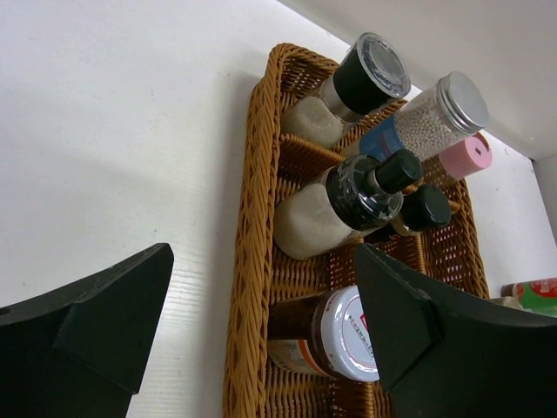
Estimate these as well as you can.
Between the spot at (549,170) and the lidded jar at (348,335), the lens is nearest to the lidded jar at (348,335).
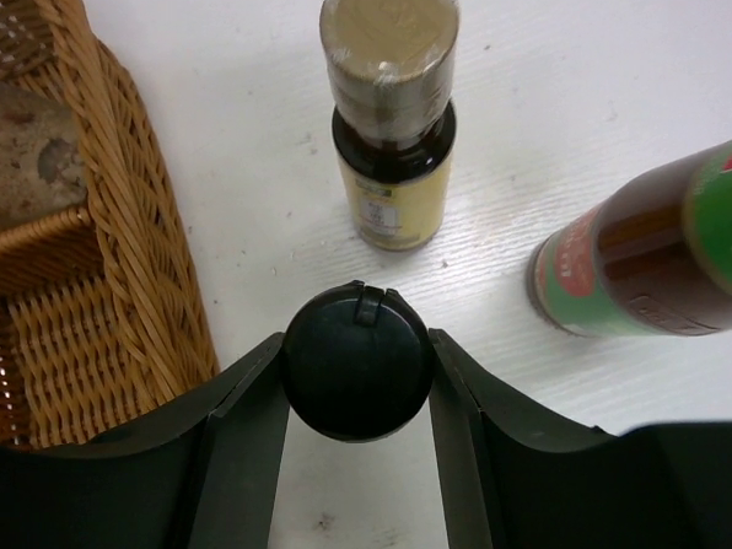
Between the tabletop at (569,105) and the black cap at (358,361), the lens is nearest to the black cap.
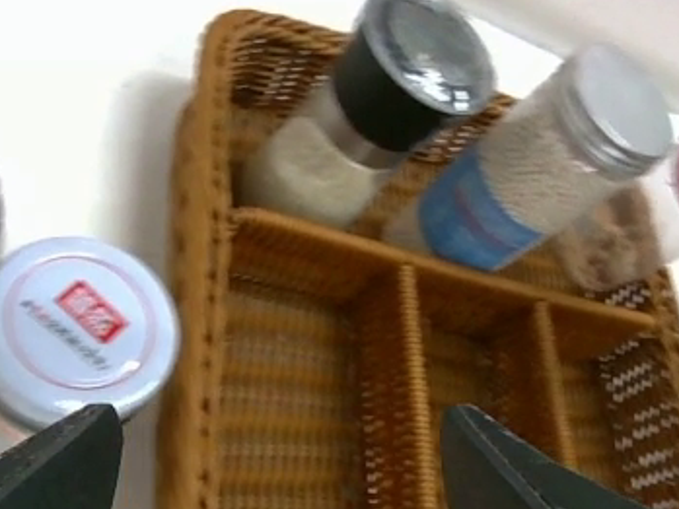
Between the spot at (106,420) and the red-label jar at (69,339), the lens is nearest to the spot at (106,420).
